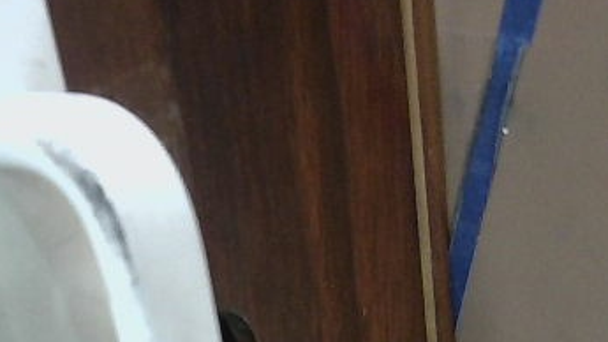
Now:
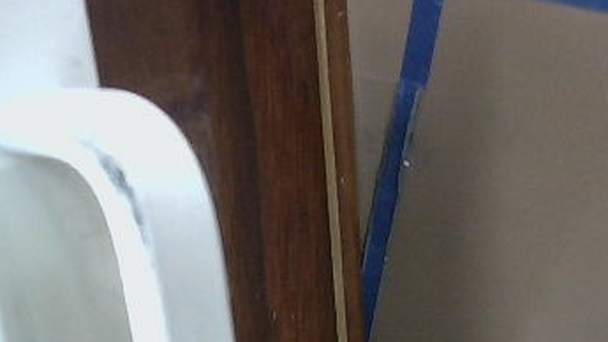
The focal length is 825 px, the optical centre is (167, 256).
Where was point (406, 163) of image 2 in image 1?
[504, 130]
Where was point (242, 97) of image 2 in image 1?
[326, 67]
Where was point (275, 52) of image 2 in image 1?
[359, 10]
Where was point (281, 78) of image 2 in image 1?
[365, 41]
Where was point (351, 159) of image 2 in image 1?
[438, 128]
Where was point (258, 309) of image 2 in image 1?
[347, 307]
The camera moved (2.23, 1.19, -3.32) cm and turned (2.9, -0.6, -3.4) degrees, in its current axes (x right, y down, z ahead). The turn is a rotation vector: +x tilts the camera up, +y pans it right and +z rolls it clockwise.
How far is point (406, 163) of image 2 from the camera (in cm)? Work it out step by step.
In image 1: (504, 130)
Lens distortion: small
Corrected for the turn = (504, 130) rotated by (-2.9, 0.6, 3.4) degrees = (518, 192)
Parallax in x = 518 - 406 = 112 px
Pixels from centre = 518 - 167 = 351 px
Depth = (focal length * move right - pixels from centre * move ahead) / parallax = (825 * 2.23 - 351 * (-3.32)) / 112 = (1839.75 - (-1165.32)) / 112 = 3005.07 / 112 = 26.8 cm
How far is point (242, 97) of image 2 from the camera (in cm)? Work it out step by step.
In image 1: (326, 67)
Lens distortion: small
Corrected for the turn = (326, 67) rotated by (-2.9, 0.6, 3.4) degrees = (343, 120)
Parallax in x = 343 - 242 = 101 px
Pixels from centre = 343 - 167 = 176 px
Depth = (focal length * move right - pixels from centre * move ahead) / parallax = (825 * 2.23 - 176 * (-3.32)) / 101 = (1839.75 - (-584.32)) / 101 = 2424.07 / 101 = 24.0 cm
